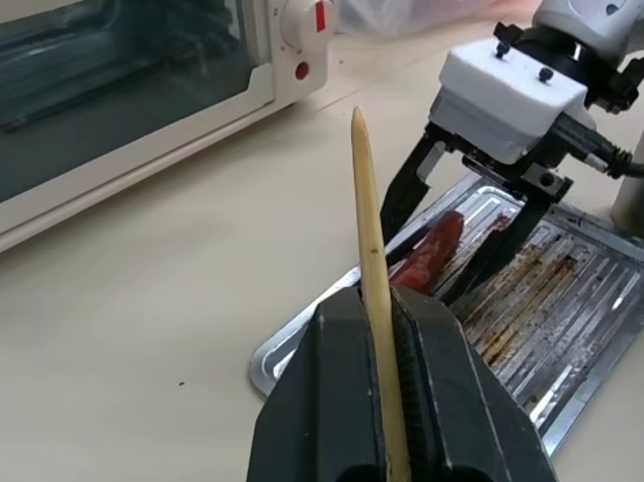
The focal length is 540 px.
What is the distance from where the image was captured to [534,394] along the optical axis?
0.246 m

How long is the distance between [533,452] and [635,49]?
0.262 m

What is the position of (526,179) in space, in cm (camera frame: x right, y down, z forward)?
(9.0, -2.7, 23.5)

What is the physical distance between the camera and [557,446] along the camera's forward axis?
221 millimetres

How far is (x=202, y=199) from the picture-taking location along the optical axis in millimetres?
360

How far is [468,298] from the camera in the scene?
0.291 metres

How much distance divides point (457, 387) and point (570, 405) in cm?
20.6

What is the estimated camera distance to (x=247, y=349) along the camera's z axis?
26.9 cm

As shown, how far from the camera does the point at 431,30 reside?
54.6 cm

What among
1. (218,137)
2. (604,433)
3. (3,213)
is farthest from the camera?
(218,137)

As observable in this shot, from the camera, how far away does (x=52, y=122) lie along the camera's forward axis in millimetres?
295

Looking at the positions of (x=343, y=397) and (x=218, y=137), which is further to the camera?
(x=218, y=137)

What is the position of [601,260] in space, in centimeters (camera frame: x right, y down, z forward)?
(16.5, 1.2, 31.1)

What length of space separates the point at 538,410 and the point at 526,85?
0.144m

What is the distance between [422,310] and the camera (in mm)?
79

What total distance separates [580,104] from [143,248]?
0.251m

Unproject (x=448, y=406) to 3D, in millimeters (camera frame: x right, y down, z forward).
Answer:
(15, 20, 63)

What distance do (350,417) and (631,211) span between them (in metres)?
0.336

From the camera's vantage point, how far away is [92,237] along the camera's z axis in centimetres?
33.7

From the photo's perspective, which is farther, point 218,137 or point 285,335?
point 218,137

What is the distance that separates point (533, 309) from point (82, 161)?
26.5cm

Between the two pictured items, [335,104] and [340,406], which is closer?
[340,406]

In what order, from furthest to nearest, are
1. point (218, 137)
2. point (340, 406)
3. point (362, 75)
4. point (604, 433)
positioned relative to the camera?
point (362, 75) > point (218, 137) > point (604, 433) > point (340, 406)
